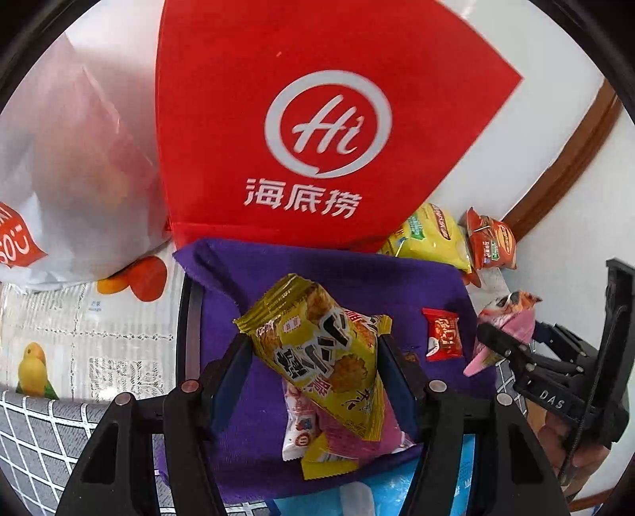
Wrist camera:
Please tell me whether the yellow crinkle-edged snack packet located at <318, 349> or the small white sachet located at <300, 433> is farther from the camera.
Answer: the small white sachet
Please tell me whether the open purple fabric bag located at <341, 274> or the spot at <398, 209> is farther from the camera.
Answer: the open purple fabric bag located at <341, 274>
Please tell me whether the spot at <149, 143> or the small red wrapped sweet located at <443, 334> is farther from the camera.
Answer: the small red wrapped sweet located at <443, 334>
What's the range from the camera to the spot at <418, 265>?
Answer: 28.1 cm
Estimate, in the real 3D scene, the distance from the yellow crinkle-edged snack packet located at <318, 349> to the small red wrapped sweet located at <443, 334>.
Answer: 22.0 cm
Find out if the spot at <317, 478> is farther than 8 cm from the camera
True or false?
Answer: true
